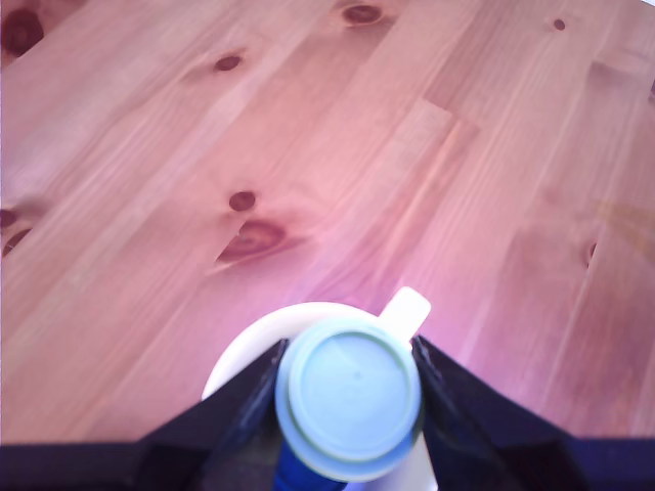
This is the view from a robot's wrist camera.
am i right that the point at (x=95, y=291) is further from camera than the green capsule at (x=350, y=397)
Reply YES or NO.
YES

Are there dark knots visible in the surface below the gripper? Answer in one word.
Yes

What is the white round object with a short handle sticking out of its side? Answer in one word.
Cup

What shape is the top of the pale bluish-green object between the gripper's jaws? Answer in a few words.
Round, like a disc

